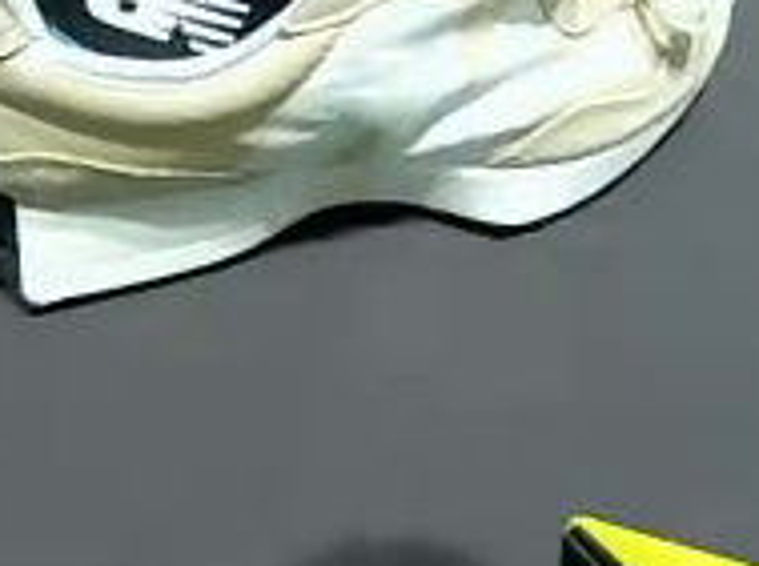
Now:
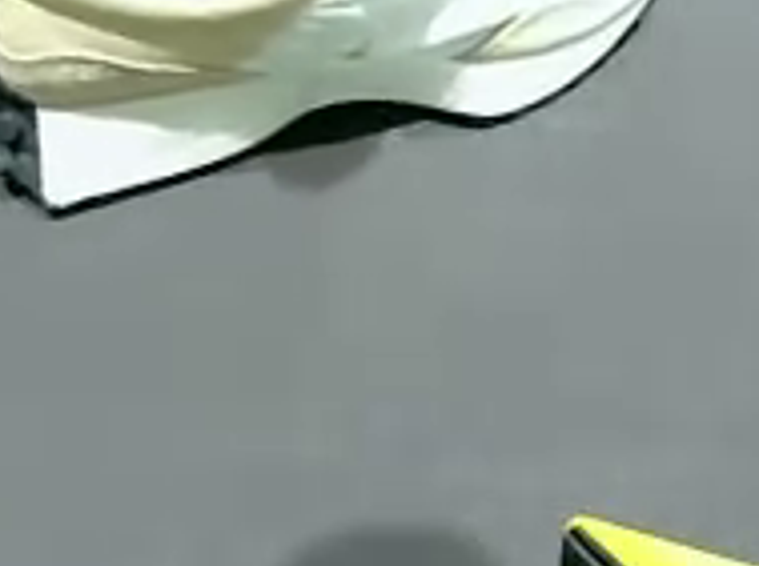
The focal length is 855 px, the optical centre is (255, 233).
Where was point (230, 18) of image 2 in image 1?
[225, 117]
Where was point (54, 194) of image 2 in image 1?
[33, 292]
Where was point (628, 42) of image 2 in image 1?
[666, 144]
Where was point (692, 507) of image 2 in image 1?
out of view
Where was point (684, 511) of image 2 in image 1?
out of view
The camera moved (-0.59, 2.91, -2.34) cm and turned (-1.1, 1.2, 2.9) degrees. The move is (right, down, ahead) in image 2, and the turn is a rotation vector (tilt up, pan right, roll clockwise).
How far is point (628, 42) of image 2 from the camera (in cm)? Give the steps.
Same point in image 1: (666, 144)
Lens distortion: too large to triangulate
Depth by eye ≈ 32.4 cm
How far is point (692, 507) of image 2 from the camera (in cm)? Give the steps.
Same point in image 1: out of view, so can't triangulate
Depth by eye ≈ 22.8 cm
